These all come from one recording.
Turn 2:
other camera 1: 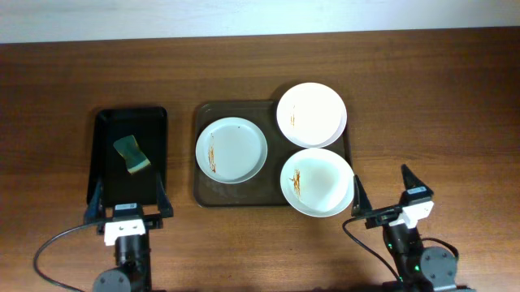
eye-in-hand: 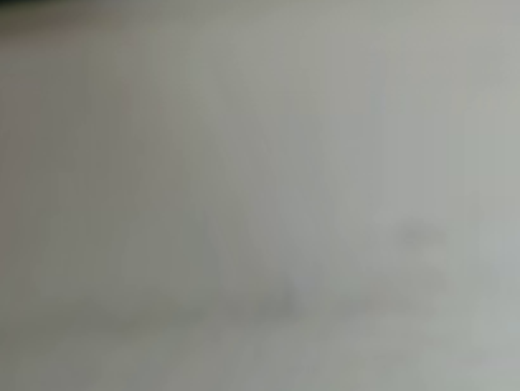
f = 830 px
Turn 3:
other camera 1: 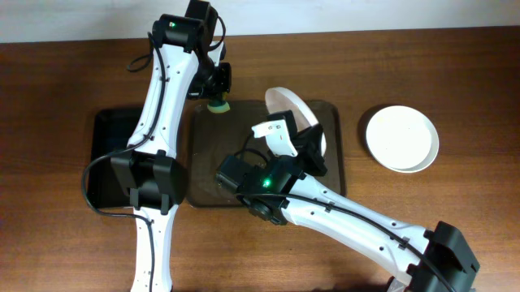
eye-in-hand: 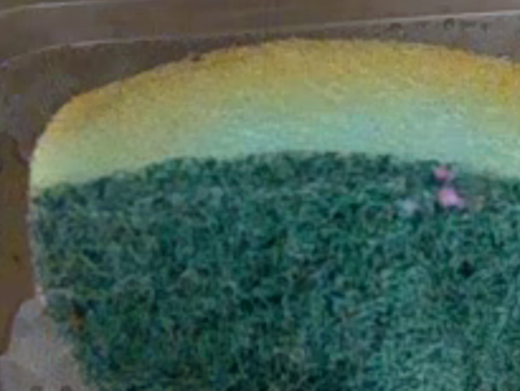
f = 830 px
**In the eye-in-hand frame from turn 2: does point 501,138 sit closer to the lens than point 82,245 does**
yes

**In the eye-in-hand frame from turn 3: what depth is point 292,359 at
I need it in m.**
Around 0.073m.

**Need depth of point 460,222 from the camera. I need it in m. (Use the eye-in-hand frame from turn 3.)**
Depth: 0.069m.

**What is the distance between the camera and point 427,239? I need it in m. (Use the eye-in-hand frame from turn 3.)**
0.069m from the camera.

